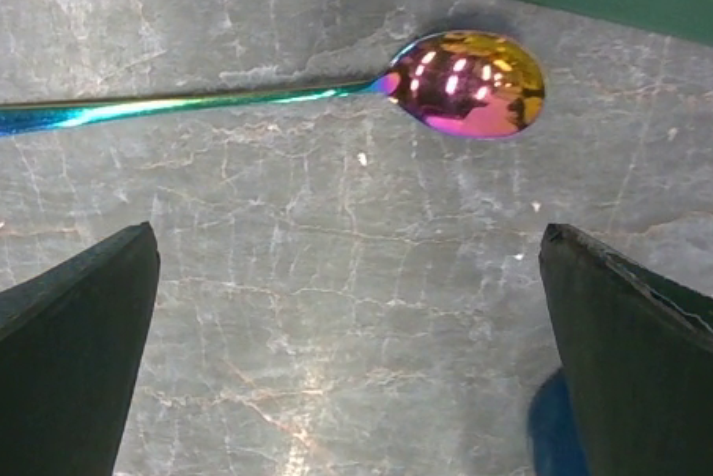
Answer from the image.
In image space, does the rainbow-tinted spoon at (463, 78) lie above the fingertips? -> Yes.
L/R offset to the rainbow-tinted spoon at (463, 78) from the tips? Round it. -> I'd say 0.04 m to the right.
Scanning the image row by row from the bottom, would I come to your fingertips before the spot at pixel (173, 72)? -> Yes.
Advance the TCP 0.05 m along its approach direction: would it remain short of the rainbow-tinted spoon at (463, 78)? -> Yes
